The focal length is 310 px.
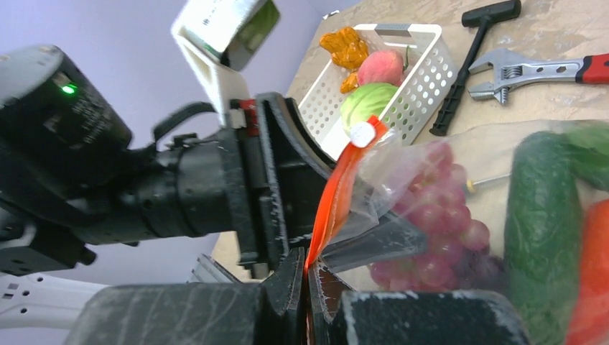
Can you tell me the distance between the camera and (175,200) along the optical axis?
0.564 ft

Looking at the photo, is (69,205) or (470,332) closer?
(470,332)

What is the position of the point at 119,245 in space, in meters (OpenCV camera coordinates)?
(-0.409, 0.148, 0.664)

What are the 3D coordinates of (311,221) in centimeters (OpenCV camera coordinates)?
(0.1, 2.4, 16.7)

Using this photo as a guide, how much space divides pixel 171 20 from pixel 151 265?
548 mm

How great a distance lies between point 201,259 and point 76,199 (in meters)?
0.645

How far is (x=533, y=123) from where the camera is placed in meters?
0.318

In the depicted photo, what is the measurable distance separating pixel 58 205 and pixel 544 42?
493 mm

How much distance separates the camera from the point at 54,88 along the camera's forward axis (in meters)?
0.129

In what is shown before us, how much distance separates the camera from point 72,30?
0.580 m

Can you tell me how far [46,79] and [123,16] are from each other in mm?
633

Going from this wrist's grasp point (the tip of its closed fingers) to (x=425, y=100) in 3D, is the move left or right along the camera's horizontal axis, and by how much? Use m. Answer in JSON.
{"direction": "right", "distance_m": 0.159}

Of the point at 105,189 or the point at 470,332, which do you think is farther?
the point at 105,189

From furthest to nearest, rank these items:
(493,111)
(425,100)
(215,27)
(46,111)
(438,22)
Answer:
1. (438,22)
2. (425,100)
3. (493,111)
4. (215,27)
5. (46,111)

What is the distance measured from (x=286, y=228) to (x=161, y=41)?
0.675m

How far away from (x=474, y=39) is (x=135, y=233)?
47.2 cm

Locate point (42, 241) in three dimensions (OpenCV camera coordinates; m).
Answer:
(-0.145, 0.035, 0.167)

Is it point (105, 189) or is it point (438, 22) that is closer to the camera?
point (105, 189)

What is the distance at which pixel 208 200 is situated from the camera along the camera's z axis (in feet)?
0.564

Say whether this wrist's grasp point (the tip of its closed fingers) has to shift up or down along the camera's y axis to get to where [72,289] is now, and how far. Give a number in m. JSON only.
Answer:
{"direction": "down", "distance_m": 0.104}

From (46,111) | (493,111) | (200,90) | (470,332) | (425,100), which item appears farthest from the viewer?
(200,90)

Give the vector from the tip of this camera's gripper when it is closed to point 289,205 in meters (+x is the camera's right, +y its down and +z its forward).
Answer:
(-0.009, -0.021, 0.017)

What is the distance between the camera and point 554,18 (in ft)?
1.226

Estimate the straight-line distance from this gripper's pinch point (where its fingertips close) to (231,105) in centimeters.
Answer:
8.3

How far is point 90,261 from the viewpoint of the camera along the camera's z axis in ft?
0.667

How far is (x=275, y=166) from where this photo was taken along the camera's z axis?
0.156 meters

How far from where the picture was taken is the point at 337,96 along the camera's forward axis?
22.90 inches
